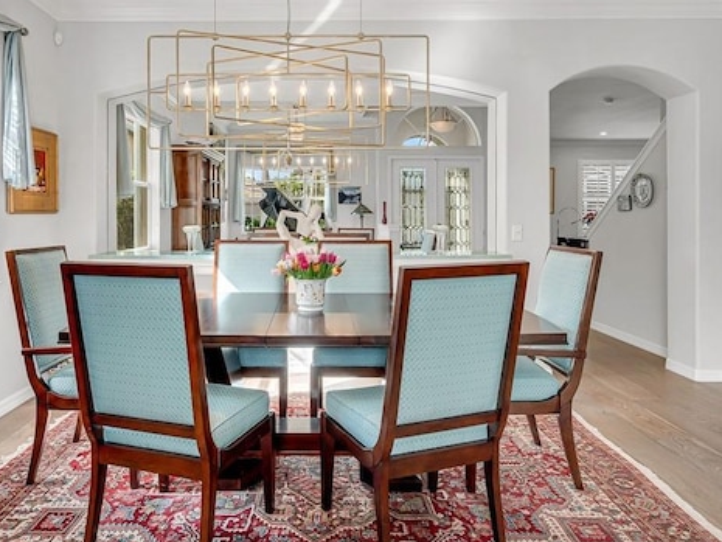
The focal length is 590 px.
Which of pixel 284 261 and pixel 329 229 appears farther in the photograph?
pixel 329 229

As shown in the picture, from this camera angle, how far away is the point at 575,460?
2594 millimetres

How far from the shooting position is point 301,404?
12.0ft

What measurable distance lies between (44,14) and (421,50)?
2.68 metres

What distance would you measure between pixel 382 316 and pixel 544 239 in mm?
2443

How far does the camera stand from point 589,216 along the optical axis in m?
10.3

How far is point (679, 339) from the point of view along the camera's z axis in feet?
15.4

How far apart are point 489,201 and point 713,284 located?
1.70m

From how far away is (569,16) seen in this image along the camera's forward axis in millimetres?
4379

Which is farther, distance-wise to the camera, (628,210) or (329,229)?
(329,229)

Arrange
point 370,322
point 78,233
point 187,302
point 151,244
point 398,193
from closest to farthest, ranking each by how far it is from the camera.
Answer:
point 187,302 < point 370,322 < point 78,233 < point 151,244 < point 398,193

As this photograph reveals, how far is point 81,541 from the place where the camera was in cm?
202

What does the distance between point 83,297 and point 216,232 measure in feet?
22.1

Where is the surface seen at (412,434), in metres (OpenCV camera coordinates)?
(0.15, 0.49, 1.77)

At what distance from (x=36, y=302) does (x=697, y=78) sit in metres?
4.60

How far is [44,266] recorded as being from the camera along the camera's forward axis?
2568 millimetres

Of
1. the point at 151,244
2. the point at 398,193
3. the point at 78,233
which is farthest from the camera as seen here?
the point at 398,193

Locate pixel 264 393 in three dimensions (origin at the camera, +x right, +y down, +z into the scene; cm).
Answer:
(-36, 46, 217)

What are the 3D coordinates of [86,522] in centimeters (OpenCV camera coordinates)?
(-97, 89, 200)

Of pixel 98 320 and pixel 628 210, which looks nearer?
pixel 98 320

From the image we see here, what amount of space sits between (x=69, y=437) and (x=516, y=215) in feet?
10.9

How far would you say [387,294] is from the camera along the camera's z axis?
3.20 meters

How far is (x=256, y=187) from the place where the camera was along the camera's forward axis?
372 inches
